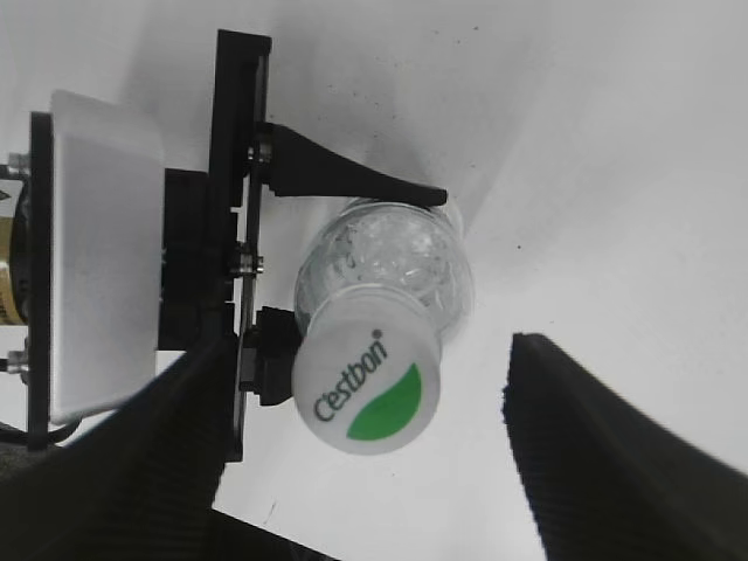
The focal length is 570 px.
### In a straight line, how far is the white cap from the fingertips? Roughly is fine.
approx. 8mm

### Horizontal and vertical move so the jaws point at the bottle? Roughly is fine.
2mm to the left; 13mm up

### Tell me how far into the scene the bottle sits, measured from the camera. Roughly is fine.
approx. 120mm

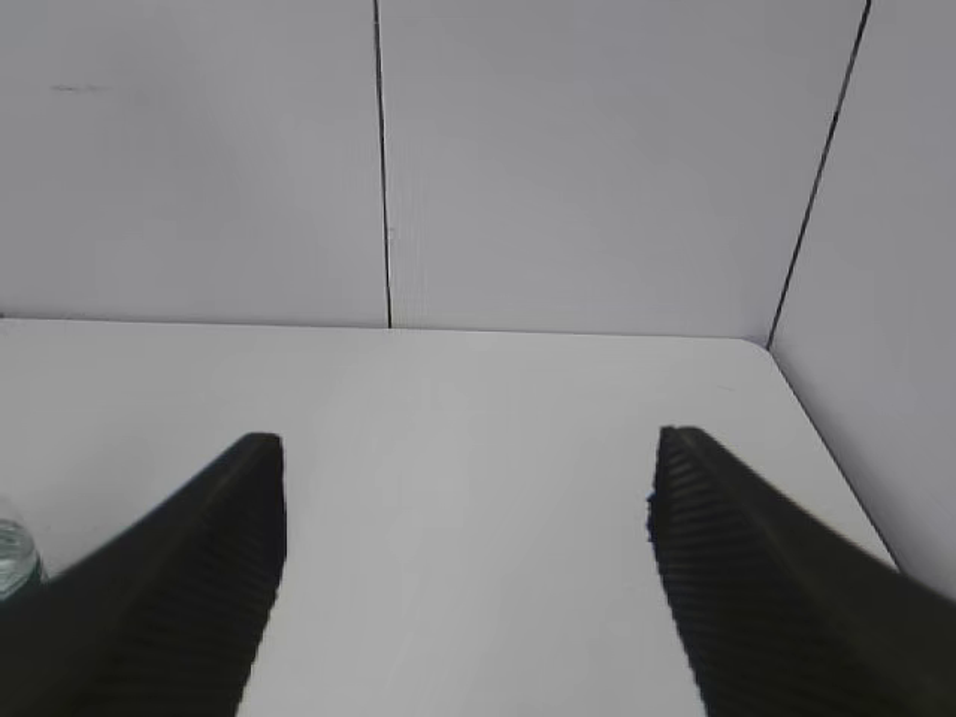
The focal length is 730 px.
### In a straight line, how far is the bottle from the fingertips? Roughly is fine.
approx. 372mm

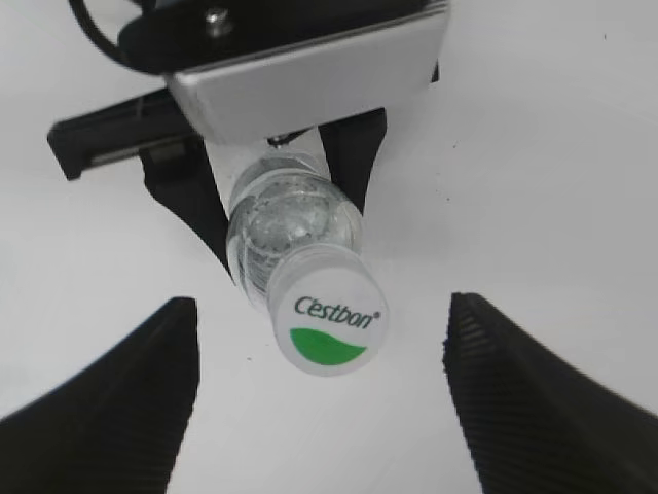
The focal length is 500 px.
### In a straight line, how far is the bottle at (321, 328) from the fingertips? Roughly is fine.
approx. 12mm

